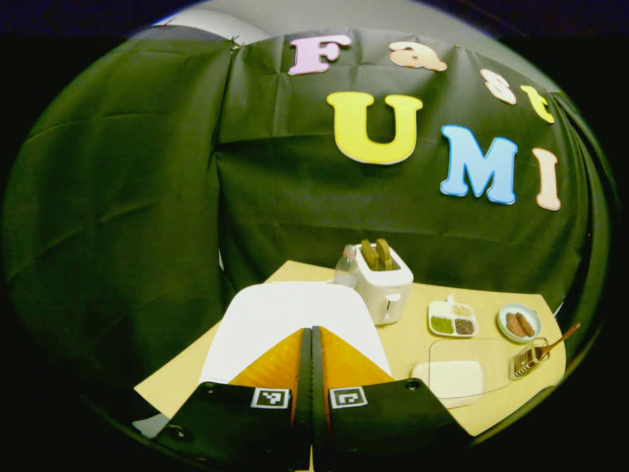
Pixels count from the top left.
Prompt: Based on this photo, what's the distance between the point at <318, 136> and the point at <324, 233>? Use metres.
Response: 0.440 metres.

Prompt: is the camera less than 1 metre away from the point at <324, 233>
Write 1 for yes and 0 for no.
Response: 1

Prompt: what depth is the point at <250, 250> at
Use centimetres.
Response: 94.4 centimetres.

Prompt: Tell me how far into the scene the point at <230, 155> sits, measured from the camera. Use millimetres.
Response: 815 millimetres.

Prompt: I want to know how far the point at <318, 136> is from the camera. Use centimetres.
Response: 71.9 centimetres.

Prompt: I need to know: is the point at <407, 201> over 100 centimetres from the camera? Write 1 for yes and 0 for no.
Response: 0

